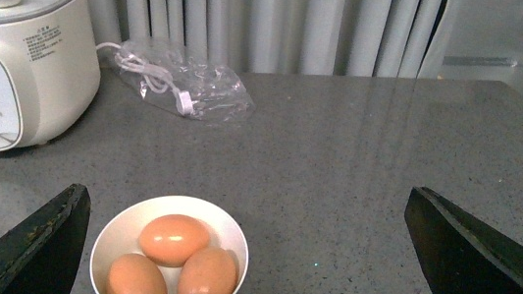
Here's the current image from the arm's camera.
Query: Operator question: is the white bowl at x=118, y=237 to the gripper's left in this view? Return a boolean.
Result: True
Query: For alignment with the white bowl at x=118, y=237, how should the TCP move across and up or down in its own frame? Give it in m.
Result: 0.084 m to the left / 0.183 m down
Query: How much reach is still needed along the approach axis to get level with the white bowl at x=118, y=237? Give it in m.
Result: 0.149 m
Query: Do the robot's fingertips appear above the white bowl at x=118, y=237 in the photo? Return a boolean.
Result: True
